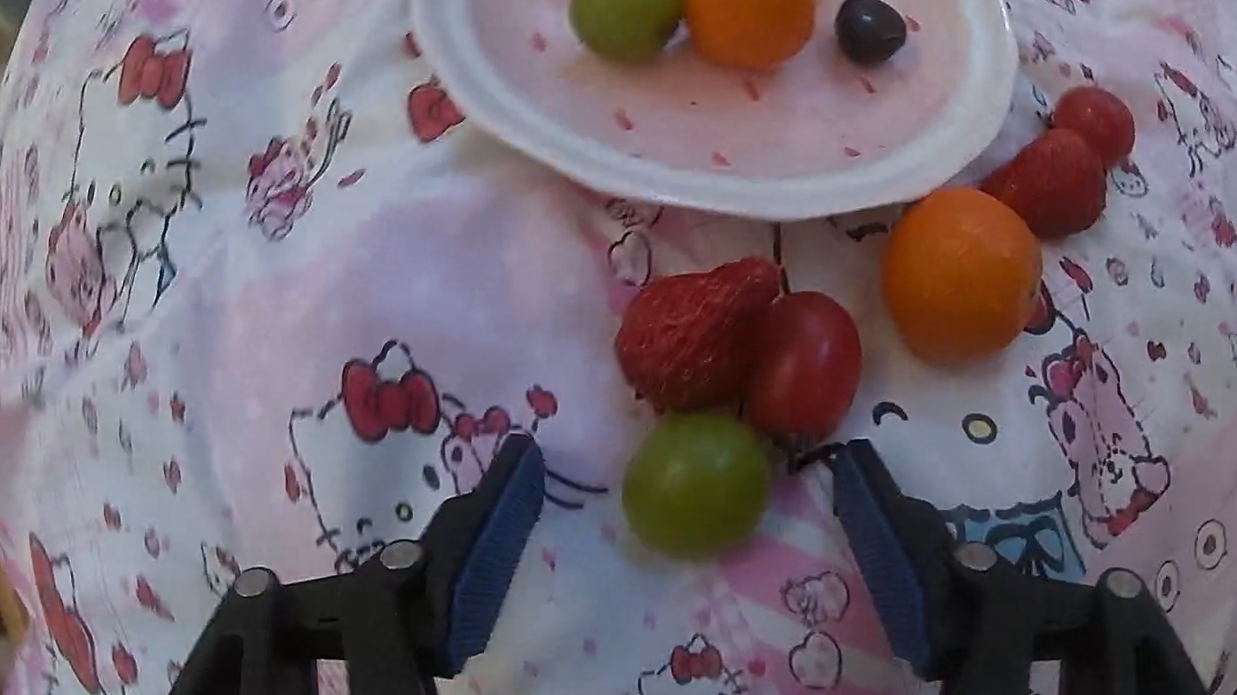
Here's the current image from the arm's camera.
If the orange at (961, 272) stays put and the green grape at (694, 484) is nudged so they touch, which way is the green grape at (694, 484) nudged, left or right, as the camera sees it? Right.
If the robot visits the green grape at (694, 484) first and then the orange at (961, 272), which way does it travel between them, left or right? Right.
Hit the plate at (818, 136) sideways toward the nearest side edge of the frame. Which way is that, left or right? Right.
